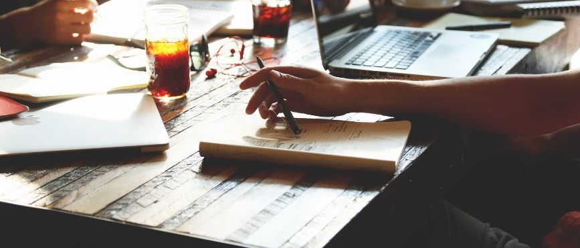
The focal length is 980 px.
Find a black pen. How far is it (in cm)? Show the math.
Pixel: (281, 103)
Edges: (256, 55), (298, 134)
Size in the image = √((298 − 256)² + (134 − 55)²) = 89 px
Physical size ≈ 10.5 cm
Distance from the camera = focal length × physical size / size in the image = 980 × 10.5 / 89 = 115.6 cm
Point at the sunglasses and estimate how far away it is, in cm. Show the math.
Pixel: (194, 57)
Edges: (108, 58), (209, 53)
Size in the image = √((209 − 108)² + (58 − 53)²) = 101 px
Physical size ≈ 14.6 cm
Distance from the camera = focal length × physical size / size in the image = 980 × 14.6 / 101 = 141.7 cm
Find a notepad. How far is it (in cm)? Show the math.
Pixel: (310, 143)
Edges: (201, 139), (404, 145)
Size in the image = √((404 − 201)² + (145 − 139)²) = 203 px
Physical size ≈ 23.0 cm
Distance from the camera = focal length × physical size / size in the image = 980 × 23.0 / 203 = 111.0 cm
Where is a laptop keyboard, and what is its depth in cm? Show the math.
Pixel: (395, 49)
Edges: (346, 63), (440, 35)
Size in the image = √((440 − 346)² + (63 − 35)²) = 98 px
Physical size ≈ 15.1 cm
Distance from the camera = focal length × physical size / size in the image = 980 × 15.1 / 98 = 151.0 cm
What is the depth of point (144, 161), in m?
1.11
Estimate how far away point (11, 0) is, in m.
1.87
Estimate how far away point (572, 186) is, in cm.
143.0
